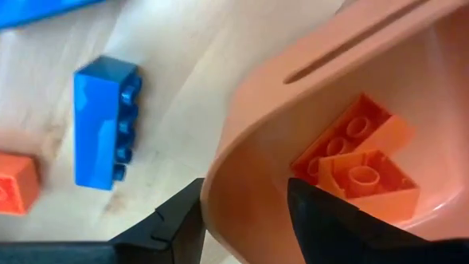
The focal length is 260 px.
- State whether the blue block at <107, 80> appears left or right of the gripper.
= left
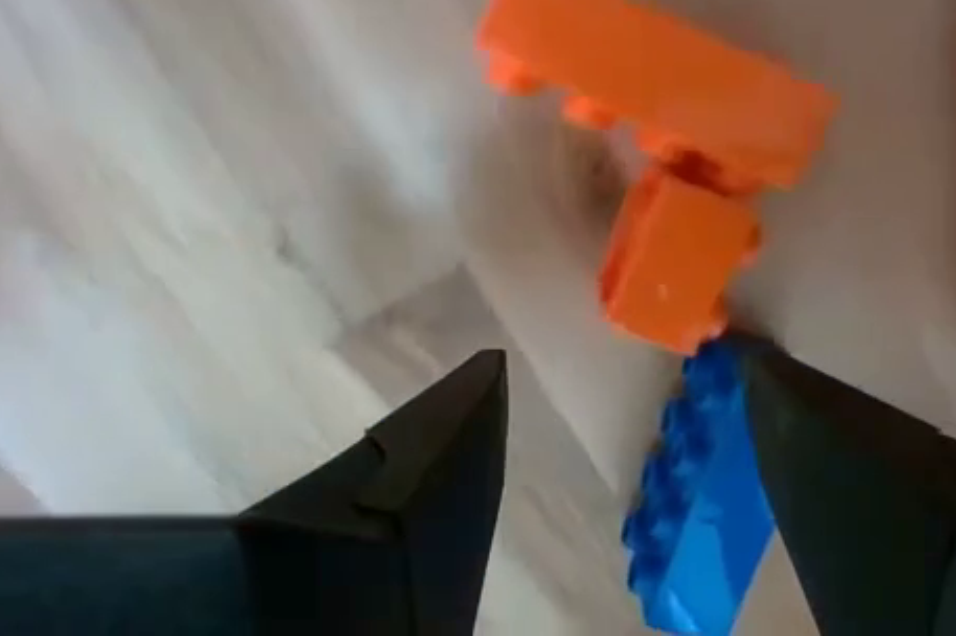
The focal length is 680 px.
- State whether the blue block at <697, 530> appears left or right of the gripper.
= right
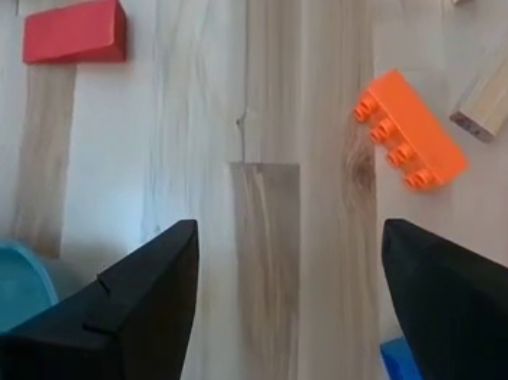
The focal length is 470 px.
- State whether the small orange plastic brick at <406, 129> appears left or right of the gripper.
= right
